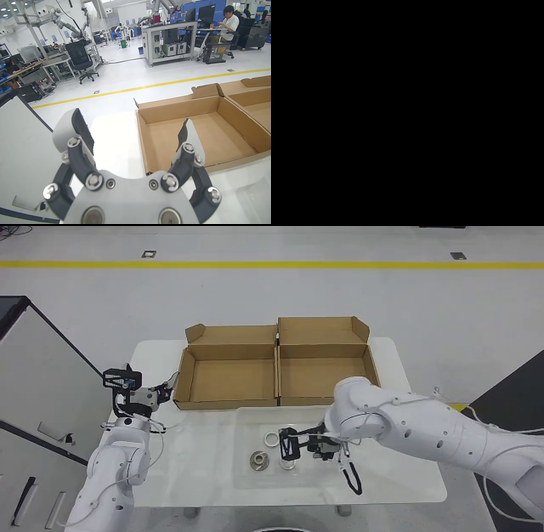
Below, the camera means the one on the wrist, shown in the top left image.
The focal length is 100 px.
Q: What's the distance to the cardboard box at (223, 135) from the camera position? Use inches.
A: Roughly 12.1 in.
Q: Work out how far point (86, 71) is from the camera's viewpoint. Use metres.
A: Estimated at 2.924 m.
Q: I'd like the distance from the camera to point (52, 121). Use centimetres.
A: Approximately 177.8 cm.
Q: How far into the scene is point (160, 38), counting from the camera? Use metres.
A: Depth: 2.629 m.
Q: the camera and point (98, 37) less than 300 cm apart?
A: no
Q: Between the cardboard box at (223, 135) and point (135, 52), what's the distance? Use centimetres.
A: Approximately 487.2 cm.
